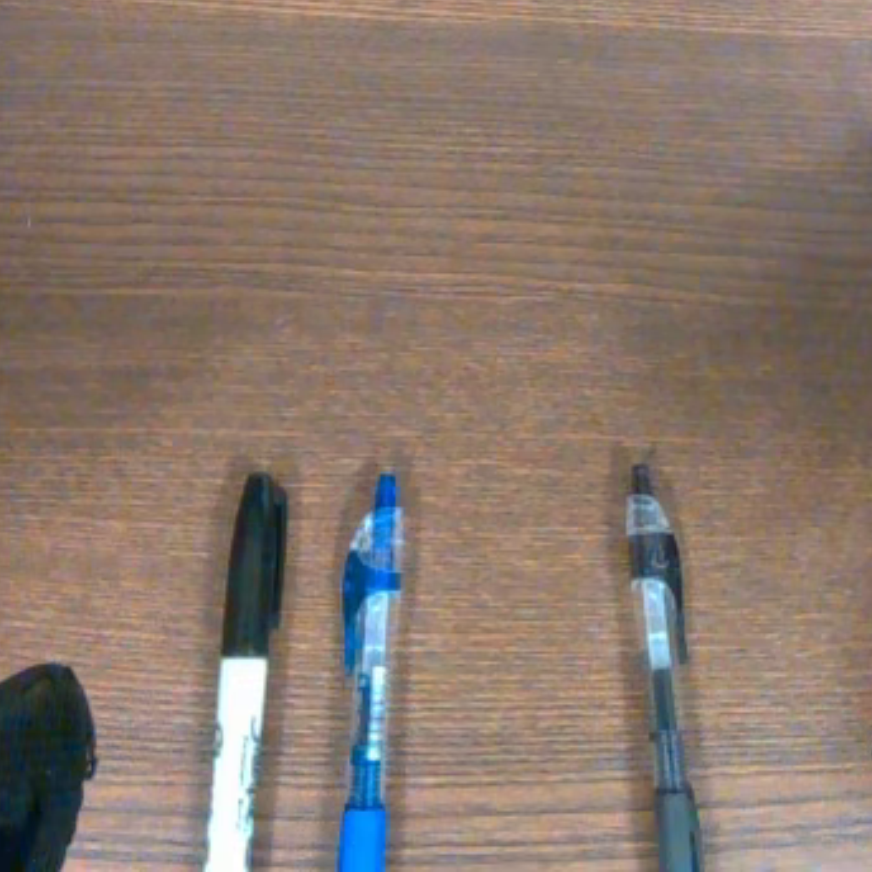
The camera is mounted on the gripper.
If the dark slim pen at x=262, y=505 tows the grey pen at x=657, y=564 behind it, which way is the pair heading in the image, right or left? left
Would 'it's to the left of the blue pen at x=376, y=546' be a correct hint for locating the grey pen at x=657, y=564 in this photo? no
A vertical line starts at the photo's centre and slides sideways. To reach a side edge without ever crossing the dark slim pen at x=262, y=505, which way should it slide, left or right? right
